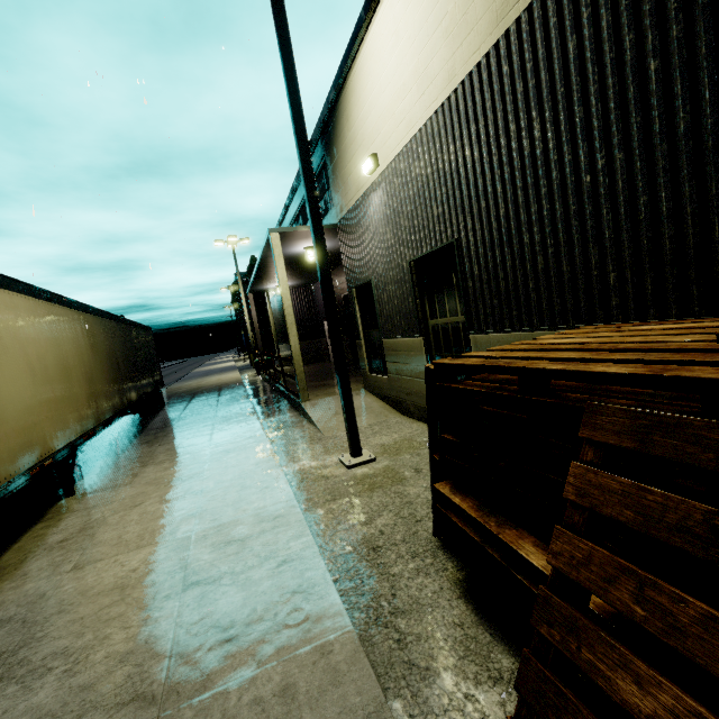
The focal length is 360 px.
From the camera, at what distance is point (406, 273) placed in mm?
7340

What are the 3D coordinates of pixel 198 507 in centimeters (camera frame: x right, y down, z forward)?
(-223, 205, 498)

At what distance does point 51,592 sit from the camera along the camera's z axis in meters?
3.58

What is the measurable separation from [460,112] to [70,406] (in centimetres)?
804

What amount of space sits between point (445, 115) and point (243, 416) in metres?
9.00

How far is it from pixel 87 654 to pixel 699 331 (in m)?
4.90

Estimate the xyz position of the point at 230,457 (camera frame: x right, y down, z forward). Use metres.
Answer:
(-2.49, 1.90, 6.95)

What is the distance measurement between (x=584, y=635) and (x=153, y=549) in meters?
4.28

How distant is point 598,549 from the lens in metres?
1.49

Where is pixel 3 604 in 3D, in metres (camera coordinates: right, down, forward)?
(-3.47, 2.39, 3.51)

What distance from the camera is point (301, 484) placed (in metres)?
5.70

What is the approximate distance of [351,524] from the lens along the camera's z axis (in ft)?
14.2

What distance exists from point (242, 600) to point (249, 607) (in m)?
0.13

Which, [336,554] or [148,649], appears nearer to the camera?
[148,649]

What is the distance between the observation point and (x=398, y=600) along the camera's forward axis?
3.04 m

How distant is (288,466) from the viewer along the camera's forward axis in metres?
6.59

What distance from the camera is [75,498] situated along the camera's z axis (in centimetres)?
616

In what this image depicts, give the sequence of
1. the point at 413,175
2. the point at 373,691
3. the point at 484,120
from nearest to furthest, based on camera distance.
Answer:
the point at 373,691
the point at 484,120
the point at 413,175

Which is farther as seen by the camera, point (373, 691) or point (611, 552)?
point (373, 691)

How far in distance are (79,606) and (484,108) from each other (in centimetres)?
704

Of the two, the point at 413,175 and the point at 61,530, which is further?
the point at 413,175

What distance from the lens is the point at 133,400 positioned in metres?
11.0

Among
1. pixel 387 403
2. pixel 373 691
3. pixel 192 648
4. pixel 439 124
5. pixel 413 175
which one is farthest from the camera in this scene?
pixel 387 403
